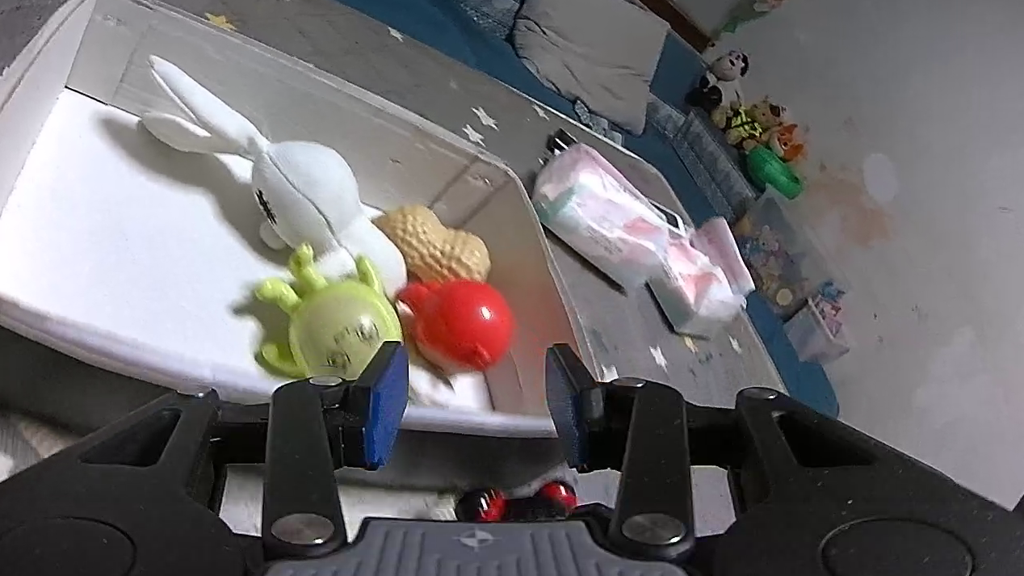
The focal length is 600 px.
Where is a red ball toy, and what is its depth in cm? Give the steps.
Location: (463, 323)
Endpoints: (454, 280), (459, 371)
Span in the image = sqrt((459 - 454)**2 + (371 - 280)**2) = 91 px
Physical span ~ 4.3 cm
Distance from the camera = focal length * physical span / span in the image = 600 * 4.3 / 91 = 28.4 cm
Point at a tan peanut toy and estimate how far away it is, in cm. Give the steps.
Location: (436, 254)
Endpoints: (377, 217), (486, 279)
Span in the image = sqrt((486 - 377)**2 + (279 - 217)**2) = 125 px
Physical span ~ 6.9 cm
Distance from the camera = focal length * physical span / span in the image = 600 * 6.9 / 125 = 33.1 cm
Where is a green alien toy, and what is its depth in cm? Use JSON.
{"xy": [346, 320], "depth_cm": 23.3}
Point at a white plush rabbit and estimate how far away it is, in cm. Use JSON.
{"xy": [306, 188], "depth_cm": 27.2}
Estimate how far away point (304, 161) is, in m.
0.277
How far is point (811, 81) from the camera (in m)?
2.197
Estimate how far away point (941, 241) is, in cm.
162.7
